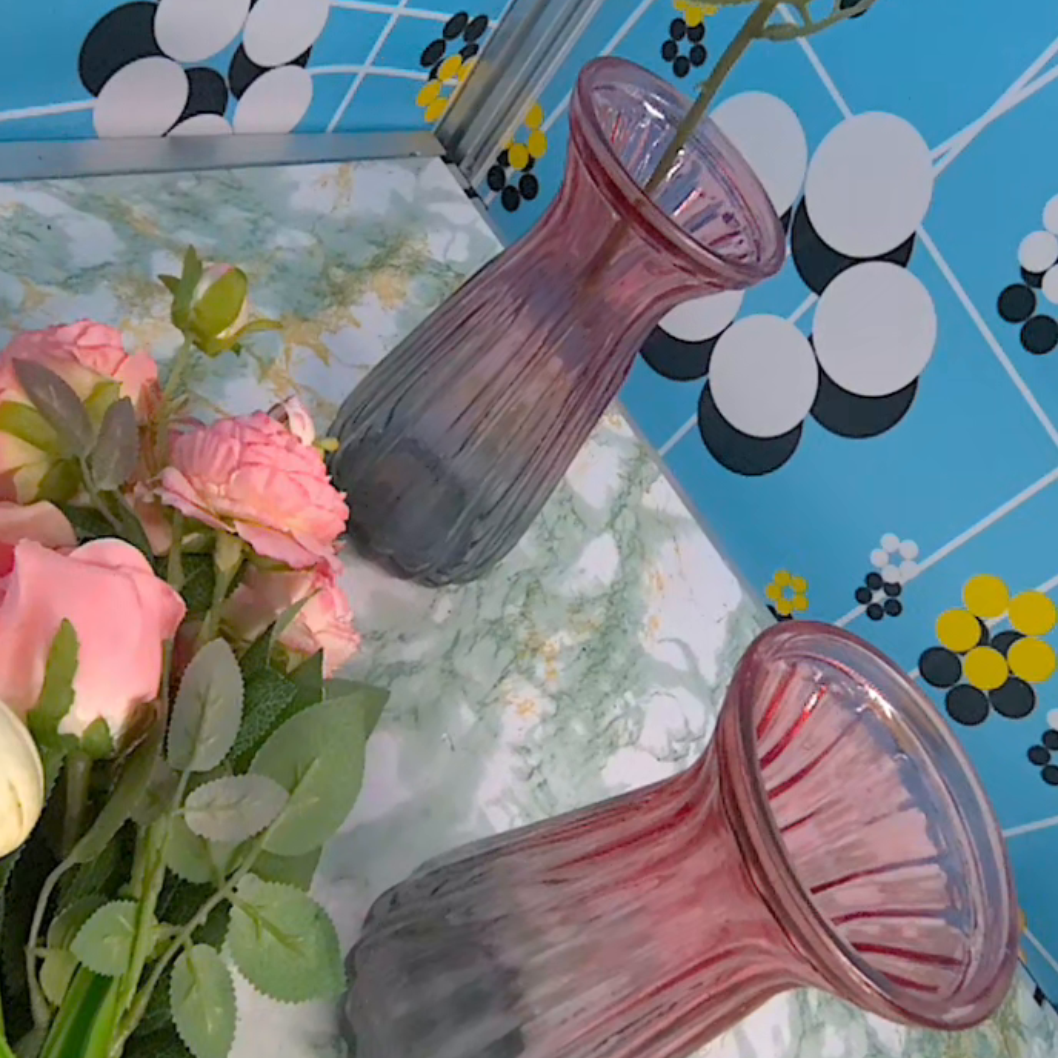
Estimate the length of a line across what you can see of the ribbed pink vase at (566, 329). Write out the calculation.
Physical size ≈ 22.4 cm
Edges: (394, 572), (711, 126)
Size in the image = √((711 - 394)² + (572 - 126)²) = 547 px
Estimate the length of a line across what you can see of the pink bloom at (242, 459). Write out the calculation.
Physical size ≈ 6.2 cm
Edges: (184, 427), (346, 515)
Size in the image = √((346 - 184)² + (515 - 427)²) = 184 px
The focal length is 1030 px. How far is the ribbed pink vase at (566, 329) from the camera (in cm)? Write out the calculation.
Depth = focal length × physical size / size in the image = 1030 × 22.4 / 547 = 42.2 cm
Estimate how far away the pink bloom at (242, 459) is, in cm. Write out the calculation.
Depth = focal length × physical size / size in the image = 1030 × 6.2 / 184 = 34.7 cm
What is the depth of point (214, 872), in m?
0.32
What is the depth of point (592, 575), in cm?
59.8
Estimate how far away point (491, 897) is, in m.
0.32
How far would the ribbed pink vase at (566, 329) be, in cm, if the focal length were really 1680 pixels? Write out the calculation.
Depth = focal length × physical size / size in the image = 1680 × 22.4 / 547 = 68.8 cm
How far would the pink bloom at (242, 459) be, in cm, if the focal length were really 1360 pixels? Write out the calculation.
Depth = focal length × physical size / size in the image = 1360 × 6.2 / 184 = 45.8 cm
